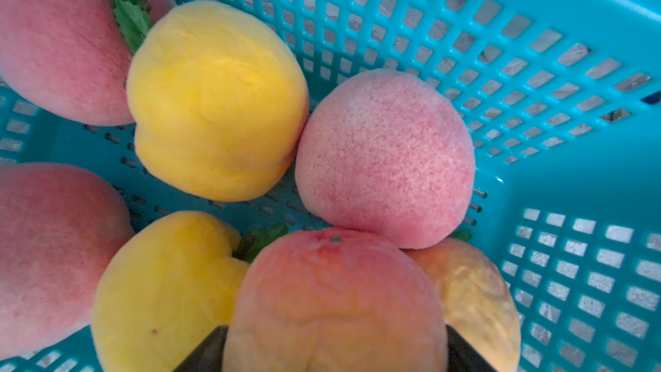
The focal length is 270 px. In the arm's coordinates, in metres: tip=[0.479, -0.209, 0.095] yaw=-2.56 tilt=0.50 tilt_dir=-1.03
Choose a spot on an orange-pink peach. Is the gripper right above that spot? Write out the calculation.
Orange-pink peach: at (334, 337)
Going straight down, the gripper lands at: (335, 342)
Error right in the picture: about 0.000 m
Error up in the picture: about 0.016 m
Picture right, in the arm's axes = (cos(yaw), sin(yaw)) = (cos(-2.56), sin(-2.56)) = (-0.836, -0.549)
Picture up, in the arm's axes = (-sin(yaw), cos(yaw)) = (0.549, -0.836)
Move = error right * picture right + error up * picture up = 0.000 * (-0.836, -0.549) + 0.016 * (0.549, -0.836) = (0.009, -0.013) m
Goal = tip + move = (0.479, -0.209) + (0.009, -0.013) = (0.488, -0.222) m
Distance to move = sqrt(0.009^2 + (-0.013)^2) = 0.016 m
Lined up (within 0.02 m)? 0.016 < 0.02, so yes
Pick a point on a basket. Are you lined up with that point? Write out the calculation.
Basket: at (625, 169)
Going straight down, the gripper lands at: (335, 342)
Error right in the picture: about 0.122 m
Error up in the picture: about 0.058 m
Picture right, in the arm's axes = (cos(yaw), sin(yaw)) = (cos(-2.56), sin(-2.56)) = (-0.836, -0.549)
Picture up, in the arm's axes = (-sin(yaw), cos(yaw)) = (0.549, -0.836)
Move = error right * picture right + error up * picture up = 0.122 * (-0.836, -0.549) + 0.058 * (0.549, -0.836) = (-0.070, -0.115) m
Goal = tip + move = (0.479, -0.209) + (-0.070, -0.115) = (0.409, -0.324) m
Distance to move = sqrt((-0.070)^2 + (-0.115)^2) = 0.135 m
Lined up (within 0.02 m)? 0.135 >= 0.02, so no
